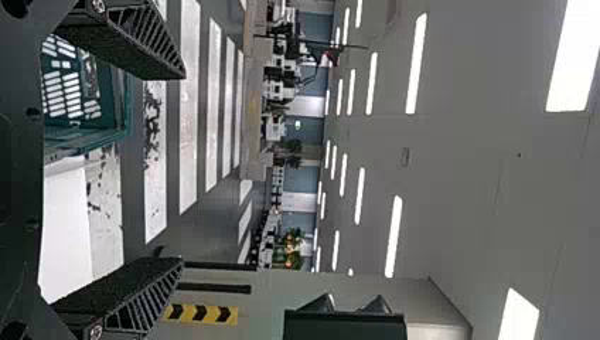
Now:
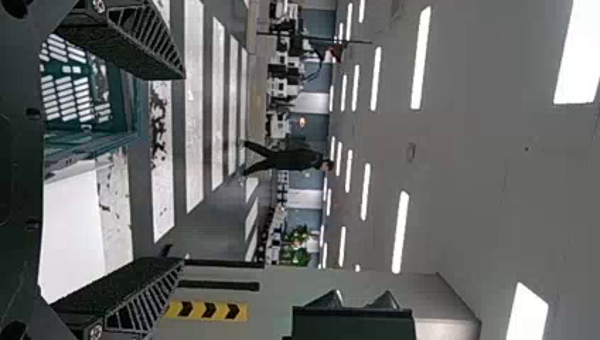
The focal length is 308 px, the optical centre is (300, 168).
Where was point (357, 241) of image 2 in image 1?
[350, 245]
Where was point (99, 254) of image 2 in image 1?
[87, 255]
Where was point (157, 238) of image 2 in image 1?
[149, 239]
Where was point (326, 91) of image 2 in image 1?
[322, 94]
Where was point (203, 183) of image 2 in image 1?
[196, 184]
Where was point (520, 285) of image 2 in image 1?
[511, 291]
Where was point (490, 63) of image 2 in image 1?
[484, 70]
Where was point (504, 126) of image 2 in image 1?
[497, 133]
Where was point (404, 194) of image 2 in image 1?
[397, 199]
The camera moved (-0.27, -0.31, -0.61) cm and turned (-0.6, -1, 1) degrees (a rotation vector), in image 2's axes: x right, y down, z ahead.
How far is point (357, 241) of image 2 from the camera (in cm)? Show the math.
Same point in image 1: (350, 245)
Lens distortion: small
With the camera's turn undone = (350, 245) rotated by (0.6, 1, -1) degrees = (357, 241)
Parallax in x = 357 - 357 = 0 px, too small to triangulate
Depth ≈ 727.5 cm
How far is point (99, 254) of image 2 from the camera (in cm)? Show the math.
Same point in image 1: (87, 255)
Lens distortion: small
With the camera's turn undone = (87, 255) rotated by (0.6, 1, -1) degrees = (97, 254)
Parallax in x = 97 - 99 = -2 px, too small to triangulate
Depth ≈ 64.5 cm
